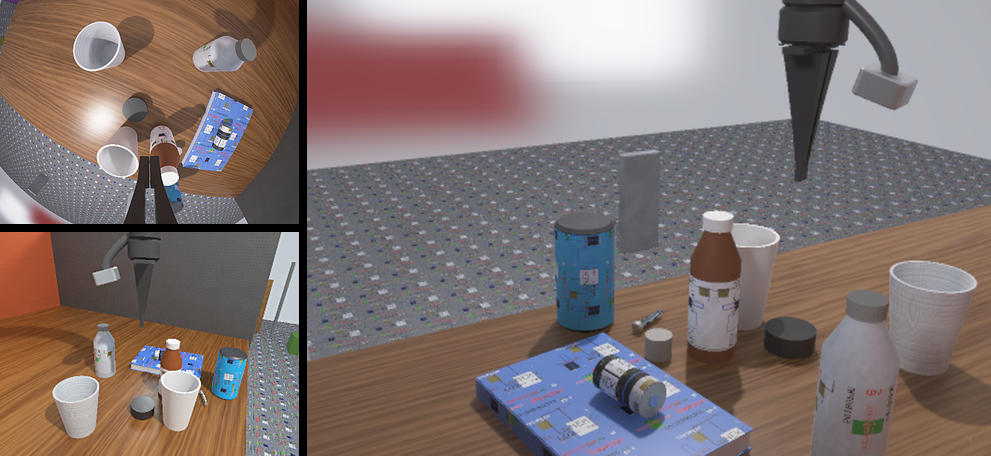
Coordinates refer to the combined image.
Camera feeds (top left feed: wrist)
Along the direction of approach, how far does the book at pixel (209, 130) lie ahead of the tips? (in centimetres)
17.3
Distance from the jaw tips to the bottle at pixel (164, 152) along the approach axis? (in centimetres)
8.0
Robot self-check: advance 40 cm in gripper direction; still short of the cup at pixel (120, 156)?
no
